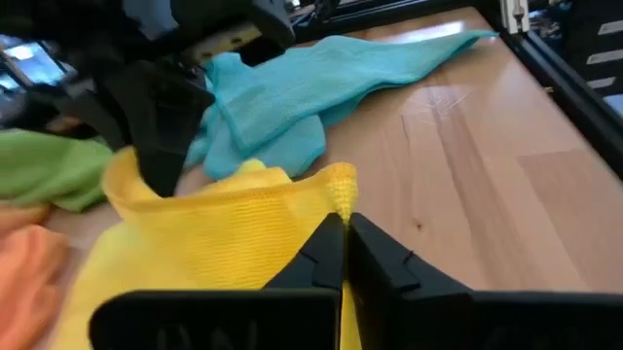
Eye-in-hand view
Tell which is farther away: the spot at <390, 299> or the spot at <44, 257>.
The spot at <44, 257> sits farther back.
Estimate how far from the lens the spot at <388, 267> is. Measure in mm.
I'd estimate 68mm.
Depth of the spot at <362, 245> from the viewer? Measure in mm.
Somewhere near 81mm.
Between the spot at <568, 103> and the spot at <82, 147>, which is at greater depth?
The more distant is the spot at <82, 147>.
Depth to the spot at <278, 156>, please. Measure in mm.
Approximately 270mm.
